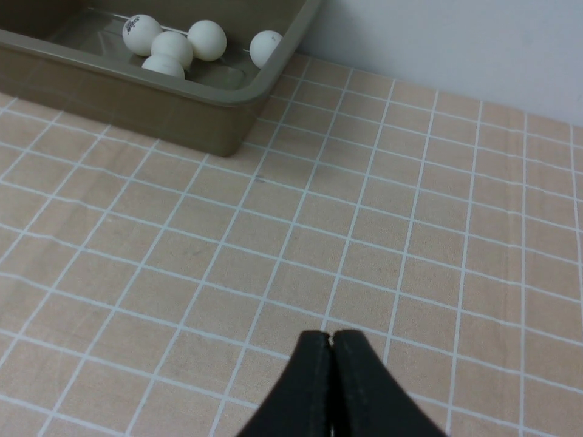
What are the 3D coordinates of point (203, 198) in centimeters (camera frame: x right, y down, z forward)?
(-7.3, -1.6, 46.5)

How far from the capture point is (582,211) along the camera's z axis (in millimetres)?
491

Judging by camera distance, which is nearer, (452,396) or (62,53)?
(452,396)

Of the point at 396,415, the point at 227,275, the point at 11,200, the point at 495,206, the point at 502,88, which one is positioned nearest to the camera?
the point at 396,415

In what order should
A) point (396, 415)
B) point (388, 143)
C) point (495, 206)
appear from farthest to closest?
point (388, 143)
point (495, 206)
point (396, 415)

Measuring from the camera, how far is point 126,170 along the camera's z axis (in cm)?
47.9

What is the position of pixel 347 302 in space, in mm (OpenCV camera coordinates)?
(42, 63, 408)

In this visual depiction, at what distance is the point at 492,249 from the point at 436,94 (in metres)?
0.209

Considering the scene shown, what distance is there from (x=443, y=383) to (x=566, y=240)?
0.616ft

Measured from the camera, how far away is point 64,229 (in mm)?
433

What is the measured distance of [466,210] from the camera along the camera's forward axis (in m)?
0.480

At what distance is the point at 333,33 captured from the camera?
0.593m

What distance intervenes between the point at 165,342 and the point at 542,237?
0.321 metres

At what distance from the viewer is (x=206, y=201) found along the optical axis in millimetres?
464

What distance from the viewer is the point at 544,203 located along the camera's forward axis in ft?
1.621

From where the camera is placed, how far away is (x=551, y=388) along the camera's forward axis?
375 mm

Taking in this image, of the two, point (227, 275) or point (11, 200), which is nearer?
point (227, 275)

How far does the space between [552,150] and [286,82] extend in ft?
0.914

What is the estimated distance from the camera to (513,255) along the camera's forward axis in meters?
0.450

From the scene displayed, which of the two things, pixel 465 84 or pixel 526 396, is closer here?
pixel 526 396

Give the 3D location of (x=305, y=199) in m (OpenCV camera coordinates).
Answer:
(0.012, -0.016, 0.473)

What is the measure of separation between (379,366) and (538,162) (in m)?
0.494

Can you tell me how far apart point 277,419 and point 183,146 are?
44.5cm
